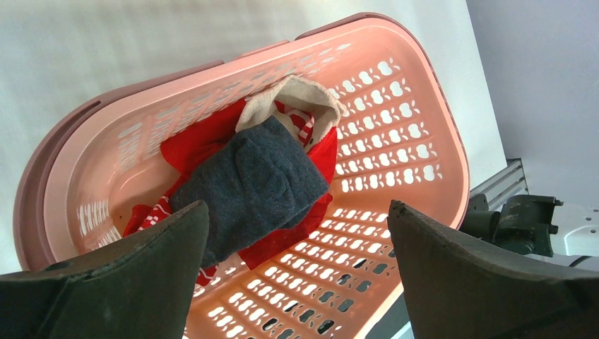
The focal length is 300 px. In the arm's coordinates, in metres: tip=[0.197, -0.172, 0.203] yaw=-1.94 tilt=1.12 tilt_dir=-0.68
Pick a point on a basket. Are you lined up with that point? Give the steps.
Basket: at (395, 127)
Going straight down, the gripper lands at: (224, 210)
Gap right in the image: about 0.161 m
Gap up in the image: about 0.084 m
Image right, in the arm's axes = (cos(yaw), sin(yaw)) = (cos(-1.94), sin(-1.94)) = (-0.361, -0.933)
Image up, in the arm's axes = (-sin(yaw), cos(yaw)) = (0.933, -0.361)
Move = gap right * image right + gap up * image up = 0.161 * (-0.361, -0.933) + 0.084 * (0.933, -0.361) = (0.020, -0.181) m
Goal = tip + move = (0.197, -0.172) + (0.020, -0.181) = (0.217, -0.353) m
Length of the move = sqrt(0.020^2 + (-0.181)^2) = 0.182 m
Lined up (within 0.02 m)? 0.182 >= 0.02, so no
